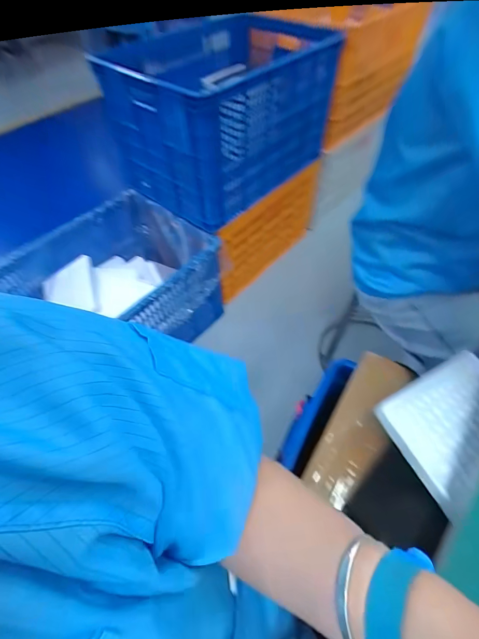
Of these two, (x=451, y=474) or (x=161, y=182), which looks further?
(x=161, y=182)

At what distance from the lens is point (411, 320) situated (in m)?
0.66

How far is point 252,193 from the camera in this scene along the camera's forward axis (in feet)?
3.52

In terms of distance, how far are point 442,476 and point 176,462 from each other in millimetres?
358

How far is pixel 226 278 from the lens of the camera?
1.24 metres

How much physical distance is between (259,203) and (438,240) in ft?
2.28

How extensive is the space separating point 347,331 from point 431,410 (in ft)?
2.92

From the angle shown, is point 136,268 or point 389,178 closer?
point 389,178

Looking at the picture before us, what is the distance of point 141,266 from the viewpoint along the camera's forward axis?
1.15m

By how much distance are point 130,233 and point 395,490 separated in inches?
45.88

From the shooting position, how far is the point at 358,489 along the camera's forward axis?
0.43 meters

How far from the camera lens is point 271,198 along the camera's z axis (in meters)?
1.17

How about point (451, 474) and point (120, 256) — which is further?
point (120, 256)

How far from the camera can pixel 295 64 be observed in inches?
37.04

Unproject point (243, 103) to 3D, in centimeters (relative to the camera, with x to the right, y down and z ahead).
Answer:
(1.5, -73.3, 107.9)

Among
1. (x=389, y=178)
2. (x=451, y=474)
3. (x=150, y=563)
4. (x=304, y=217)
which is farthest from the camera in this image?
(x=304, y=217)

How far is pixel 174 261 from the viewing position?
3.910 ft

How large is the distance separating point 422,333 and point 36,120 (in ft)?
8.07

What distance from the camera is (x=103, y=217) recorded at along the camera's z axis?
1108 millimetres

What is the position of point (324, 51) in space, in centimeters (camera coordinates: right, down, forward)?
(27.9, -88.2, 104.4)

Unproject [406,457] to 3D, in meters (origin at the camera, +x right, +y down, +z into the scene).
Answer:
(0.197, 0.164, 0.375)

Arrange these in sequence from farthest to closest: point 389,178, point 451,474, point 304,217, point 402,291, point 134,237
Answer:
point 304,217, point 134,237, point 402,291, point 389,178, point 451,474

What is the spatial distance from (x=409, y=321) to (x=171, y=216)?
0.82 m
